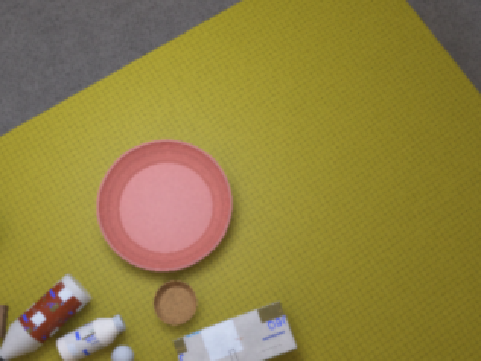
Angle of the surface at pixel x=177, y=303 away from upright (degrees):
90
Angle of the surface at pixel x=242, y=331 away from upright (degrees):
90
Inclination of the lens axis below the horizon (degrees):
74
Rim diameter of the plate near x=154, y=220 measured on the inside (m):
0.243
